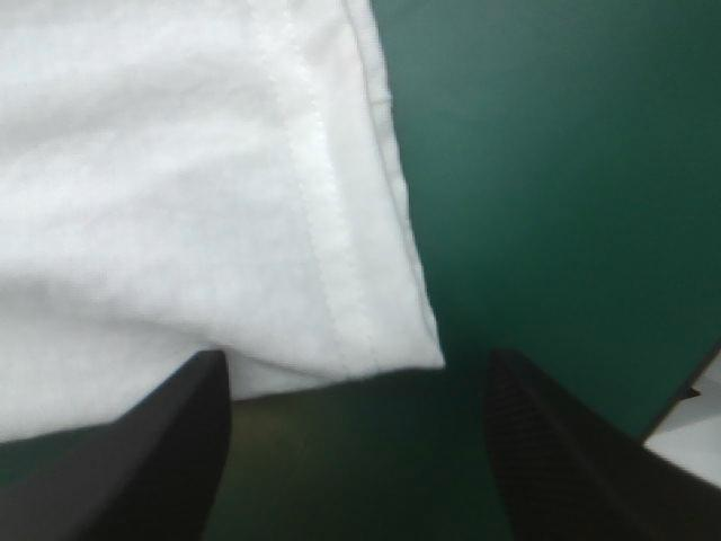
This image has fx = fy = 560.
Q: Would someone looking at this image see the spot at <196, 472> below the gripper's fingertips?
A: yes
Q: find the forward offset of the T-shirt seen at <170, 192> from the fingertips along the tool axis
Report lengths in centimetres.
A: 0.7 cm
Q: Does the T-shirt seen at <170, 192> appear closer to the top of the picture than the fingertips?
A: yes
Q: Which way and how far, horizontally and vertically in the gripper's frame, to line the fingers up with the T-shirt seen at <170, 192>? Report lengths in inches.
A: left: 1.5 in; up: 1.7 in
